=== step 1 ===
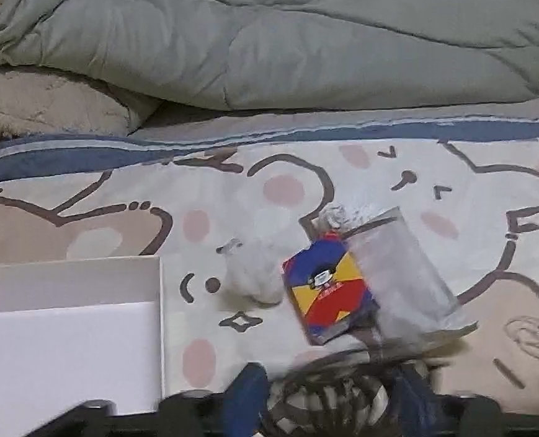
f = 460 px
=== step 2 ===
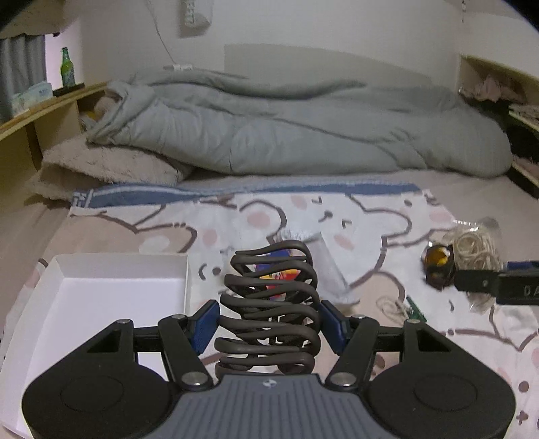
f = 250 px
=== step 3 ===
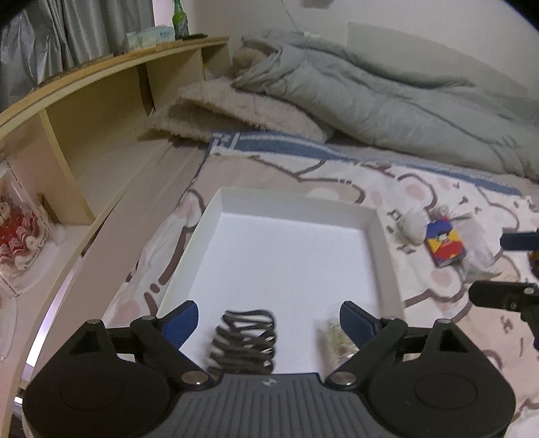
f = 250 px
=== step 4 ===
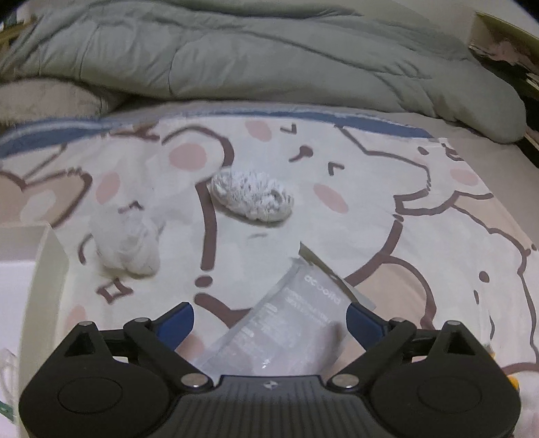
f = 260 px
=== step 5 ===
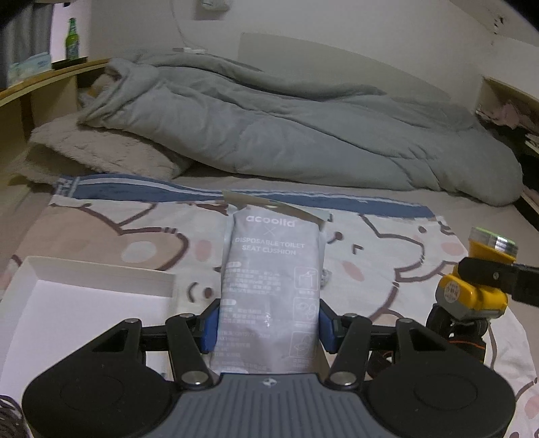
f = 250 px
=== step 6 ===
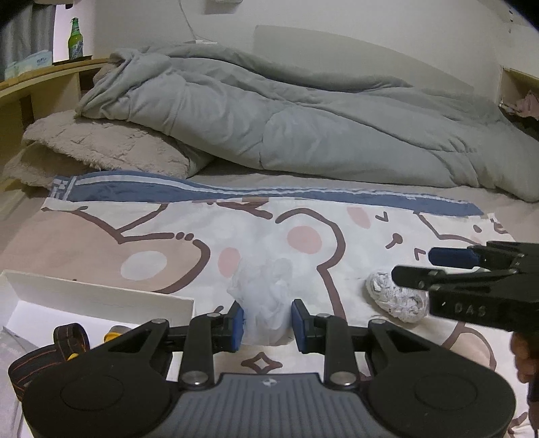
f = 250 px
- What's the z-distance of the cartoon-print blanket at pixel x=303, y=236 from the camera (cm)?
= 34.1
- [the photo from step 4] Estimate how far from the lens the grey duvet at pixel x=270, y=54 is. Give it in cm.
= 46.4
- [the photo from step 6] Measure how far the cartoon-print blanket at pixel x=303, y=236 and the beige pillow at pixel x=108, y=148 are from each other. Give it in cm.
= 38.7
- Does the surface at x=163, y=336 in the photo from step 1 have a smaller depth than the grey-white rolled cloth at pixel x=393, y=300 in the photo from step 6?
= nope
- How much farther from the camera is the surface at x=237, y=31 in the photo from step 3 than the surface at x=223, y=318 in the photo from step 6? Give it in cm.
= 75.0
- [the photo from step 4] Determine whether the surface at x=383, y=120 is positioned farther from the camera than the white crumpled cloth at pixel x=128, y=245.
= yep
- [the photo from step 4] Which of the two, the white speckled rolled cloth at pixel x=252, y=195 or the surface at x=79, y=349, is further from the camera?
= white speckled rolled cloth at pixel x=252, y=195
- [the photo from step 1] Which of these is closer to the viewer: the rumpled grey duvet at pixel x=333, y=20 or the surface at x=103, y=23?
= surface at x=103, y=23
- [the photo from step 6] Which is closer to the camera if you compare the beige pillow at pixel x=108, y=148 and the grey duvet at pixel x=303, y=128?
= beige pillow
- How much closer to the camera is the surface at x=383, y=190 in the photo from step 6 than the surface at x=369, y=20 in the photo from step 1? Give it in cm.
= 24.0
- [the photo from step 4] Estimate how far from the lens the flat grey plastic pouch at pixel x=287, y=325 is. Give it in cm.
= 16.4
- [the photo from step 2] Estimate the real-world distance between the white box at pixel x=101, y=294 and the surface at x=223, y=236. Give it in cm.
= 25.7
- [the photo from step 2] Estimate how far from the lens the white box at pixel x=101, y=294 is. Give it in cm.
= 35.5
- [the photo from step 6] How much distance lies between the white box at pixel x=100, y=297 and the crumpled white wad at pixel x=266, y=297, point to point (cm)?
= 18.4
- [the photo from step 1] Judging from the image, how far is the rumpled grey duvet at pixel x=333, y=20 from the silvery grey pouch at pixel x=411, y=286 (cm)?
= 54.0
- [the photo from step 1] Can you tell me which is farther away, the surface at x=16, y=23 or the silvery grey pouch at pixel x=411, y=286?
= surface at x=16, y=23
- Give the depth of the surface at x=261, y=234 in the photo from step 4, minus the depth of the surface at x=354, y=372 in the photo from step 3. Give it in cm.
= 17.6
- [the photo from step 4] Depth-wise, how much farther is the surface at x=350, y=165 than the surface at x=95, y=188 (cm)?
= 7.2
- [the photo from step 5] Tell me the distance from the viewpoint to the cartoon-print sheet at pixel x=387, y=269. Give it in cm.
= 43.3
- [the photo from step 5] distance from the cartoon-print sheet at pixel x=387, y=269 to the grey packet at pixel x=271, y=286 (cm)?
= 36.4
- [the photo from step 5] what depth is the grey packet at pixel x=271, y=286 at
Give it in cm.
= 14.3
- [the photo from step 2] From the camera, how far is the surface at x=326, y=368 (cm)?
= 28.7
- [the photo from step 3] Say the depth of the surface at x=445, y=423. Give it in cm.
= 3.5
